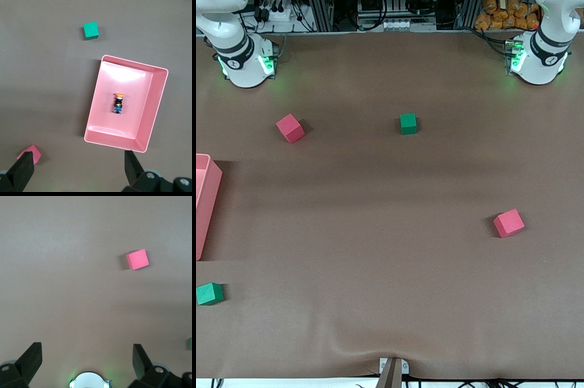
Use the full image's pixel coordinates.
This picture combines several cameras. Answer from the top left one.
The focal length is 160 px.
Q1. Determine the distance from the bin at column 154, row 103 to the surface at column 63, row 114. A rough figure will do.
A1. roughly 37 cm

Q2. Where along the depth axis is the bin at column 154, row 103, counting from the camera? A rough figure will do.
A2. 61 cm or so.

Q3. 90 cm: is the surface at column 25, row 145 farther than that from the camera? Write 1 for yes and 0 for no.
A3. 0

